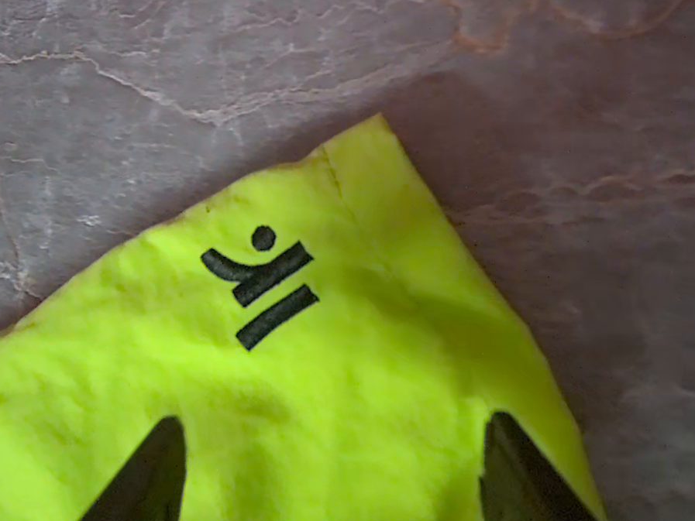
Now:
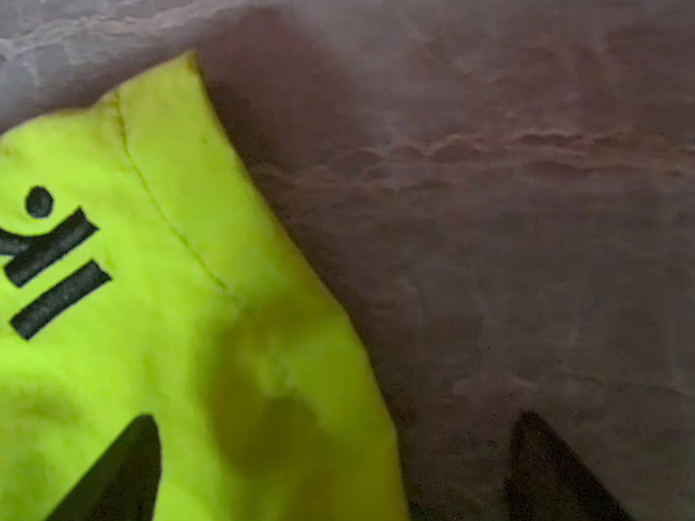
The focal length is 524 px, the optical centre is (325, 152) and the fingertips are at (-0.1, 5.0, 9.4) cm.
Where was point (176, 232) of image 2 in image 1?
[381, 261]
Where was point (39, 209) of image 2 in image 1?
[263, 244]
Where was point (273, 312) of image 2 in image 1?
[463, 329]
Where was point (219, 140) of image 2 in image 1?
[418, 185]
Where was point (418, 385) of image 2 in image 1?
[589, 394]
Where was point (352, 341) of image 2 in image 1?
[536, 354]
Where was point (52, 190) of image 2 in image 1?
[275, 228]
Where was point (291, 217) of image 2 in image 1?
[473, 249]
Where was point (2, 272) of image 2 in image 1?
[231, 295]
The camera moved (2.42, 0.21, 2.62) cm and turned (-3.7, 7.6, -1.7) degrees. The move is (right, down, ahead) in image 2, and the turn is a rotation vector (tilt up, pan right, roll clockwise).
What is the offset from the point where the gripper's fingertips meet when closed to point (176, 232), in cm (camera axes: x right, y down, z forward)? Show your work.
Match in image 1: (381, 261)
Lens distortion: small
With the camera's turn undone = (381, 261) rotated by (3.7, -7.6, 1.7) degrees = (308, 226)
Shift in x = 308 - 176 = 132 px
Pixels from centre = 308 - 325 = -17 px
Depth = (focal length × move right - pixels from centre × move ahead) / shift = (524 × 2.42 - (-17) × 2.62) / 132 = (1268.08 - (-44.54)) / 132 = 1312.62 / 132 = 9.9 cm
Right of the camera = (x - centre x) × depth / focal length = (176 - 325) × 9.9 / 524 = -2.8 cm
Down from the camera = (y - centre y) × depth / focal length = (232 - 152) × 9.9 / 524 = 1.5 cm
From the fingertips = (right, down, depth) - fingertips = (-2.8, 1.5, 9.9) - (-0.1, 5.0, 9.4) = (-2.7, -3.5, 0.5) cm
If I closed now, would that point be between the fingertips? no
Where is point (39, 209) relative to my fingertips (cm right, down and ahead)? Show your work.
Match in image 1: (263, 244)
Lens distortion: small
With the camera's turn undone = (263, 244) rotated by (3.7, -7.6, 1.7) degrees = (190, 208)
Shift in x = 190 - 39 = 151 px
Pixels from centre = 190 - 325 = -135 px
Depth = (focal length × move right - pixels from centre × move ahead) / shift = (524 × 2.42 - (-135) × 2.62) / 151 = (1268.08 - (-353.7)) / 151 = 1621.78 / 151 = 10.7 cm
Right of the camera = (x - centre x) × depth / focal length = (39 - 325) × 10.7 / 524 = -5.8 cm
Down from the camera = (y - centre y) × depth / focal length = (209 - 152) × 10.7 / 524 = 1.2 cm
From the fingertips = (right, down, depth) - fingertips = (-5.8, 1.2, 10.7) - (-0.1, 5.0, 9.4) = (-5.7, -3.8, 1.3) cm
If I closed now, would that point be between the fingertips? no
